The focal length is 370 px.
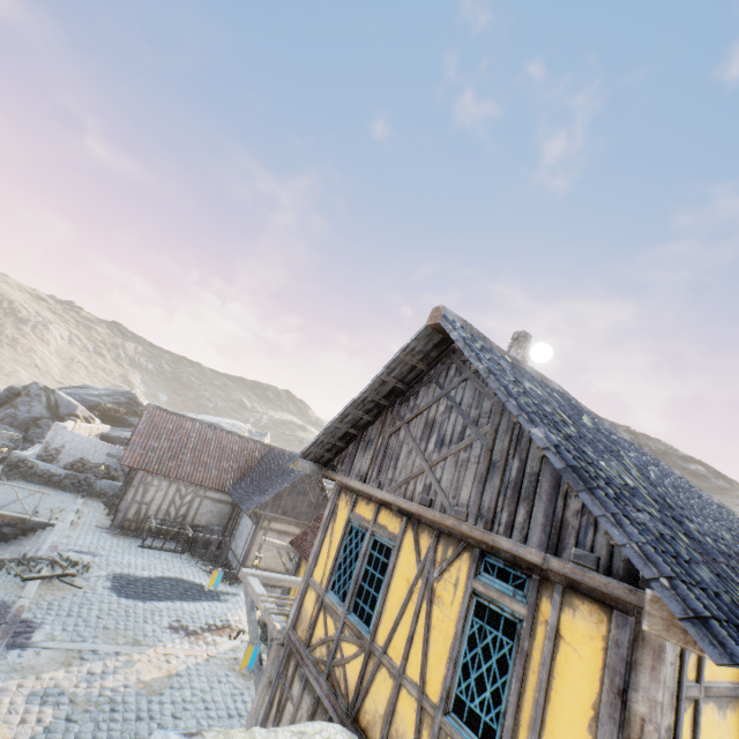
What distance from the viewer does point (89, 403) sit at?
3438cm

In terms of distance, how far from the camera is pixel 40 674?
8039 millimetres

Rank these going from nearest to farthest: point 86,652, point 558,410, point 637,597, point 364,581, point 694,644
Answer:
point 694,644 → point 637,597 → point 558,410 → point 364,581 → point 86,652

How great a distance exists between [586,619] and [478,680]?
142cm

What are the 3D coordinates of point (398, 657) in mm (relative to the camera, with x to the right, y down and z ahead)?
(387, 3786, 4855)

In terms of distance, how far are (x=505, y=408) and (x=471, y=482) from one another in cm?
105

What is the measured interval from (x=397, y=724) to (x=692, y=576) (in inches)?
152

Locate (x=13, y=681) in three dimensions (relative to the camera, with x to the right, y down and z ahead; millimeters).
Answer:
(-7362, 6455, 7637)

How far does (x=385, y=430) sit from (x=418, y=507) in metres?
1.81

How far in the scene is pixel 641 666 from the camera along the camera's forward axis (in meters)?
3.01

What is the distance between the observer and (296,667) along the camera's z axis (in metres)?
6.47

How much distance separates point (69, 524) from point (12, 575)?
5584mm

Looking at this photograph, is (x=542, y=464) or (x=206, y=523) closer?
(x=542, y=464)

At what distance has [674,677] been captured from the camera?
299cm

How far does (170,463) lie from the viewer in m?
19.4

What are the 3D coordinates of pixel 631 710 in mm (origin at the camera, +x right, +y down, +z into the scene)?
(2094, 2732, 2959)

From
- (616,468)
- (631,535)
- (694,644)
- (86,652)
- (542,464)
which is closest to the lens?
(694,644)

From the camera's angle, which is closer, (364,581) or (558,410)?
(558,410)

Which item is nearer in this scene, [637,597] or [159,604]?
[637,597]

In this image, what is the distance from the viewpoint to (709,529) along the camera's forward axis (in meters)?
5.24

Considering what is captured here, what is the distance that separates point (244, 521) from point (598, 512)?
63.0 feet

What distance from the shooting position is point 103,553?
14844 millimetres

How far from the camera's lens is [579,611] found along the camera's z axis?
3484 mm
